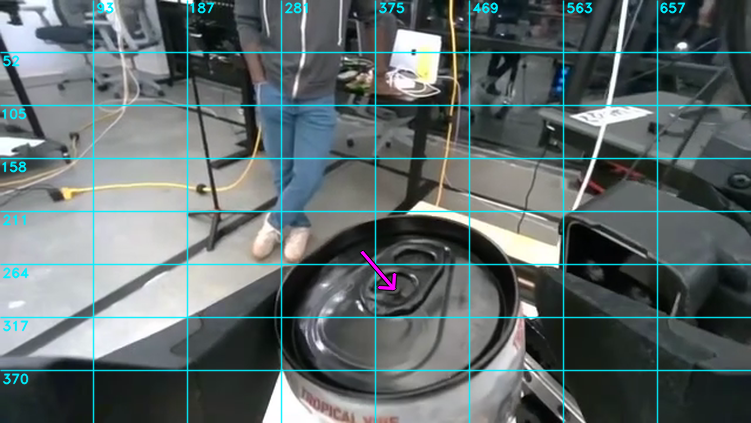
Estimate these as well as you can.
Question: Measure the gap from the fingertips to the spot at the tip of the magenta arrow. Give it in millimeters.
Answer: 14 mm.

